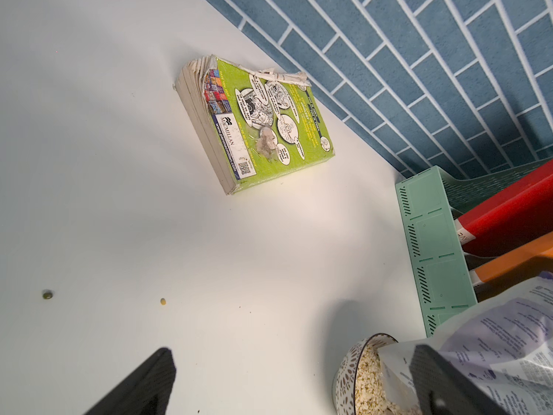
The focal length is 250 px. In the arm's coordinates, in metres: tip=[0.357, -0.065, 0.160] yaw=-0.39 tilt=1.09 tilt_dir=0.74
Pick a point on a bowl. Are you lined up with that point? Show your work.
Bowl: pixel (343, 383)
Going straight down, the gripper lands at: (178, 346)
Gap right in the picture: about 0.153 m
Gap up in the picture: about -0.033 m
Picture right, in the arm's axes = (cos(yaw), sin(yaw)) = (cos(-0.39), sin(-0.39)) = (0.925, -0.380)
Picture up, in the arm's axes = (-sin(yaw), cos(yaw)) = (0.380, 0.925)
Move = gap right * picture right + gap up * picture up = 0.153 * (0.925, -0.380) + (-0.033) * (0.380, 0.925) = (0.129, -0.089) m
New position = tip + move = (0.357, -0.065) + (0.129, -0.089) = (0.486, -0.154) m
Distance to move = sqrt(0.129^2 + (-0.089)^2) = 0.157 m
Lined up (within 0.02 m)? 0.157 >= 0.02, so no
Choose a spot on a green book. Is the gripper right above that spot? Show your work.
Green book: pixel (253, 111)
Going straight down, the gripper lands at: (178, 346)
Gap right in the picture: about 0.024 m
Gap up in the picture: about 0.214 m
Picture right, in the arm's axes = (cos(yaw), sin(yaw)) = (cos(-0.39), sin(-0.39)) = (0.925, -0.380)
Picture up, in the arm's axes = (-sin(yaw), cos(yaw)) = (0.380, 0.925)
Move = gap right * picture right + gap up * picture up = 0.024 * (0.925, -0.380) + 0.214 * (0.380, 0.925) = (0.104, 0.189) m
New position = tip + move = (0.357, -0.065) + (0.104, 0.189) = (0.461, 0.124) m
Distance to move = sqrt(0.104^2 + 0.189^2) = 0.216 m
Lined up (within 0.02 m)? 0.216 >= 0.02, so no
